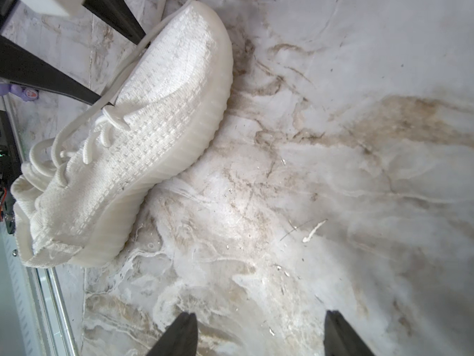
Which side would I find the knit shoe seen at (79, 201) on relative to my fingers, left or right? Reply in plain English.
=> Left for the knit shoe seen at (79, 201).
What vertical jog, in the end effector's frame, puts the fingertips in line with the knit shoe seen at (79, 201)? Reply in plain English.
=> 0.2 cm up.
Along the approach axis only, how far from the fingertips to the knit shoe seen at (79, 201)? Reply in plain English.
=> 8.6 cm more.
